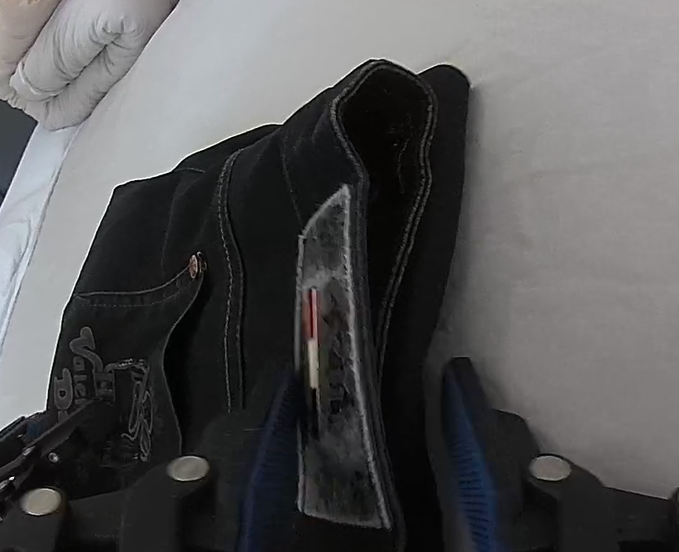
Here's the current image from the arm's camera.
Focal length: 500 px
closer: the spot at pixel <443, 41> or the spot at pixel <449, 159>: The spot at pixel <449, 159>
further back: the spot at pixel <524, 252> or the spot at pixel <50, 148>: The spot at pixel <50, 148>
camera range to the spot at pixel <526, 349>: 0.135 m
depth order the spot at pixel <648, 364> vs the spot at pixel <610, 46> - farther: The spot at pixel <610, 46>
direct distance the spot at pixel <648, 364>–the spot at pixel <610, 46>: 0.112 m
